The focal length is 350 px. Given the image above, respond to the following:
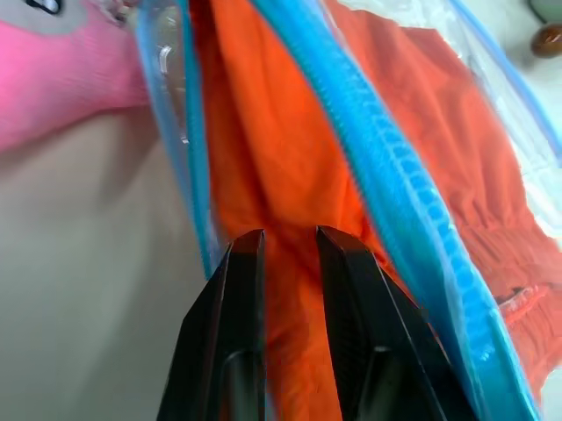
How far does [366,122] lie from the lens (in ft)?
0.250

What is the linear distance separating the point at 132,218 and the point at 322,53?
0.099 metres

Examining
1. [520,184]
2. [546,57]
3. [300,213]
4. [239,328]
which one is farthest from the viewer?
[546,57]

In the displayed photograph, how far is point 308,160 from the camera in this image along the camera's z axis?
10.7 cm

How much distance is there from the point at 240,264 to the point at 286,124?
52 mm

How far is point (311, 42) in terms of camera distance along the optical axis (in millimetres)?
81

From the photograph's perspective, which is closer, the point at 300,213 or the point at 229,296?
the point at 229,296

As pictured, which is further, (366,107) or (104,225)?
(104,225)

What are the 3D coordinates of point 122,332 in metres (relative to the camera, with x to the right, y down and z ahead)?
(-0.055, 0.044, 0.122)

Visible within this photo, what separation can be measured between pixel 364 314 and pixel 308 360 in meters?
0.036

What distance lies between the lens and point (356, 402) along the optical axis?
0.067 meters

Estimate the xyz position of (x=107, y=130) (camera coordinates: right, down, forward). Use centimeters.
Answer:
(-7.1, -3.4, 14.6)

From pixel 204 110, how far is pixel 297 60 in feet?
0.123

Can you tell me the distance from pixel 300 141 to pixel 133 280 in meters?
0.081

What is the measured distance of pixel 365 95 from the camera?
79 millimetres

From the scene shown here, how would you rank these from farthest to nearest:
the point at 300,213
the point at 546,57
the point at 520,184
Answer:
1. the point at 546,57
2. the point at 520,184
3. the point at 300,213

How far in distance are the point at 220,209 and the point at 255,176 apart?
1.5 cm

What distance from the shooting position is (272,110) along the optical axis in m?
0.106

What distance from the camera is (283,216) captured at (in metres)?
0.102

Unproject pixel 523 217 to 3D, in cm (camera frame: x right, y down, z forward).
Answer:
(12.0, 0.4, 16.7)

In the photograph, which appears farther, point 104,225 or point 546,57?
point 546,57

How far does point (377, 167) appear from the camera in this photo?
7.4 cm

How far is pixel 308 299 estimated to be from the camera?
3.93 inches
